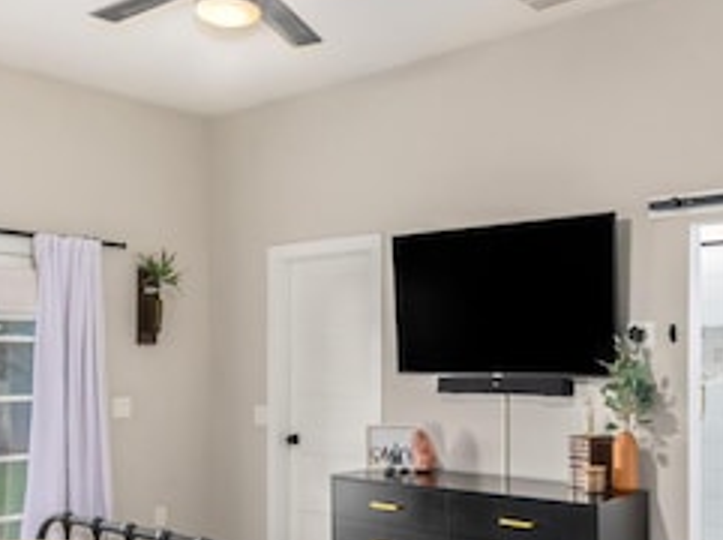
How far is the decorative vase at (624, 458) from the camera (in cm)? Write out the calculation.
Opposite edges: (626, 430), (626, 494)
Real size ≈ 27.9 cm
Size in the image = 494 - 430 = 64 px
Focal length ≈ 920 px
Depth = focal length · real size / size in the image = 920 · 27.9 / 64 = 401.1 cm
